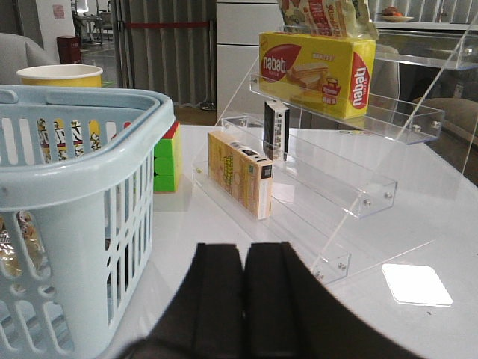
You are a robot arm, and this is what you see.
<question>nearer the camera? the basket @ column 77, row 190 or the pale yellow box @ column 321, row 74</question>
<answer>the basket</answer>
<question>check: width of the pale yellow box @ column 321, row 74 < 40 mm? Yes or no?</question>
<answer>no</answer>
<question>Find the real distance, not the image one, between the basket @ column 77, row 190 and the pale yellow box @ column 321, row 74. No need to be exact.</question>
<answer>352 mm</answer>
